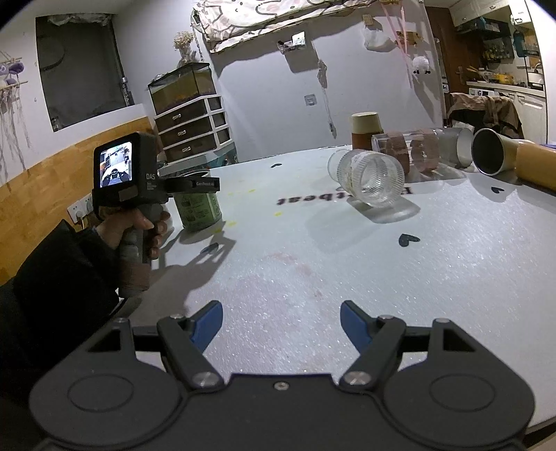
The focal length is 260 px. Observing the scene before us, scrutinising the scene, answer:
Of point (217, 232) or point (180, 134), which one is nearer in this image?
point (217, 232)

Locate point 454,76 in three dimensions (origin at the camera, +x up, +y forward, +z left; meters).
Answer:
(2.037, 2.183, -2.107)

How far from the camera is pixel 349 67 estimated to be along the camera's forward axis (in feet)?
3.290

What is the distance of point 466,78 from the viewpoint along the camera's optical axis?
6.894ft

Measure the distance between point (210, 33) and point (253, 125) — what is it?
0.585 metres

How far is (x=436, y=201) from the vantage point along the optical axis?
31.2cm

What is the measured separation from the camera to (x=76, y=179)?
3.061 feet

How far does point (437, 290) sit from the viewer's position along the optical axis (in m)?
0.191

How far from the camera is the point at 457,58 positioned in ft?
6.636

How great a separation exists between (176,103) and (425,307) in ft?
4.522

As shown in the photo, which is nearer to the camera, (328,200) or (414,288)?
(414,288)

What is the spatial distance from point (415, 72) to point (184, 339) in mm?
1342

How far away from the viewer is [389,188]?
31.7 cm

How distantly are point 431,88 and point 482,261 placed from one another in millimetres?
1174

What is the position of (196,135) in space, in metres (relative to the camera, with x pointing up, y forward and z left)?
(0.528, 1.162, 0.433)

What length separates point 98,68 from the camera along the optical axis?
3.341 feet
